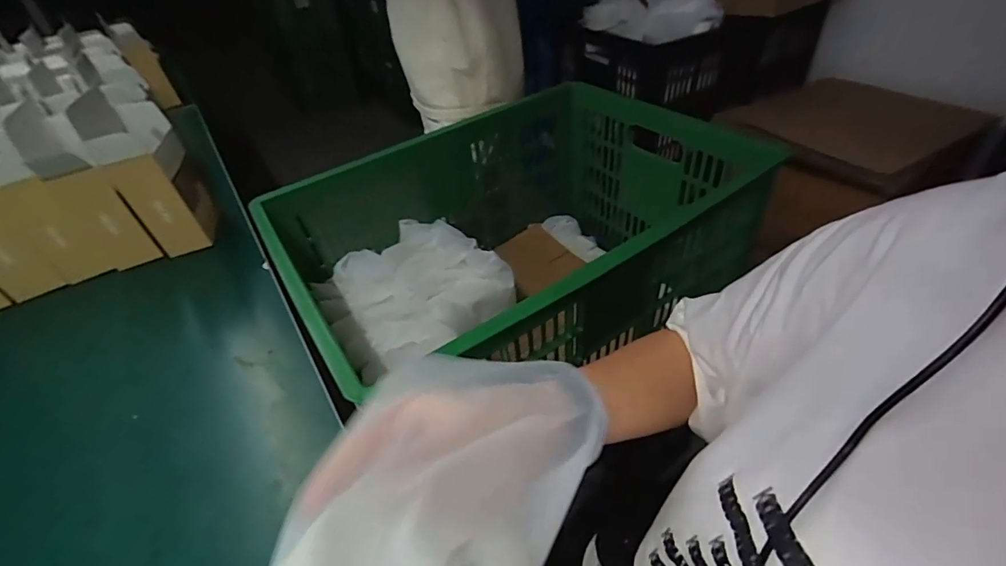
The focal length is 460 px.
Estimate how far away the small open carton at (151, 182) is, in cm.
70.4
